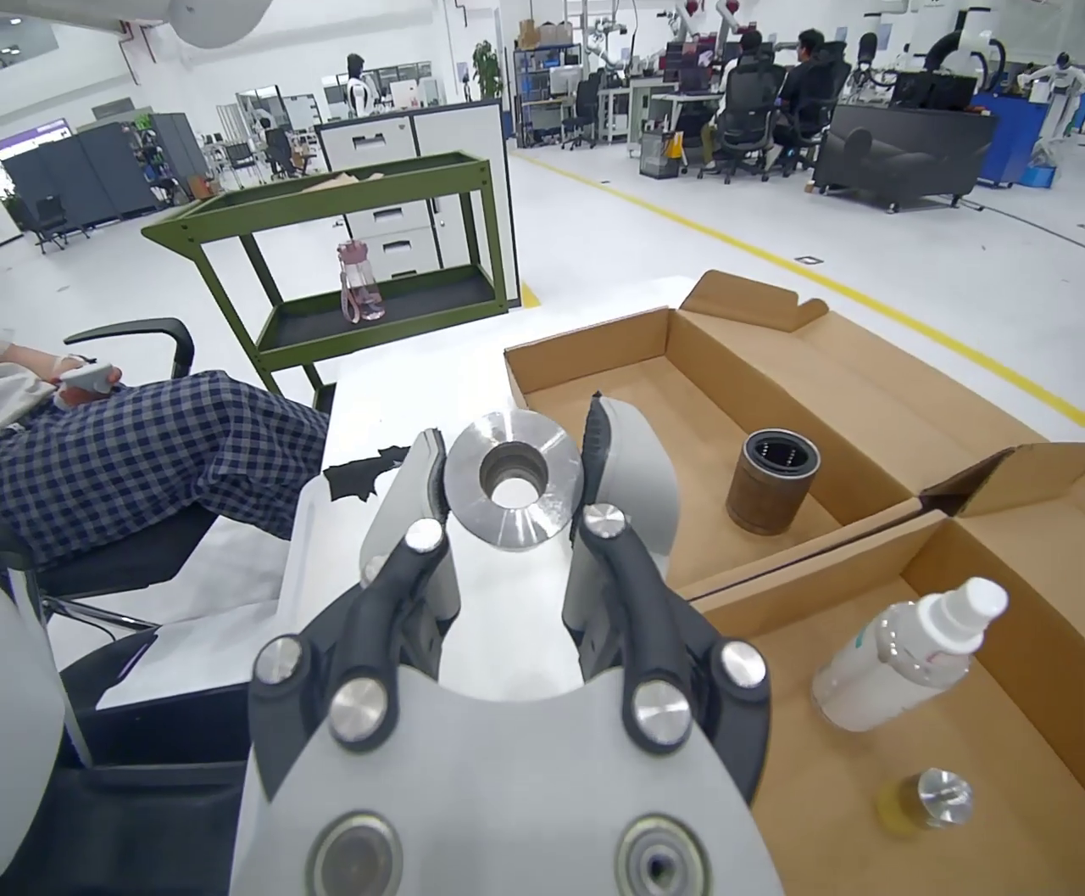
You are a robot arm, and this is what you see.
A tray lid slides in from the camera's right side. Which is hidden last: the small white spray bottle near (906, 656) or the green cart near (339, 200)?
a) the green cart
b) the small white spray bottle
a
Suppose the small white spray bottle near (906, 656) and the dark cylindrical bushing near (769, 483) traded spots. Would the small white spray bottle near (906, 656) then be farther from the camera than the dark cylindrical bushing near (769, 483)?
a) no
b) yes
b
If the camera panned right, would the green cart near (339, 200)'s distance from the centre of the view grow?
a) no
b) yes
b
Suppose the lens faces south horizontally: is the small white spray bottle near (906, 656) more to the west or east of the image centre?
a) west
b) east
a
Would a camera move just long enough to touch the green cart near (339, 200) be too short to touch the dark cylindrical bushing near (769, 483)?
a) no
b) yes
a
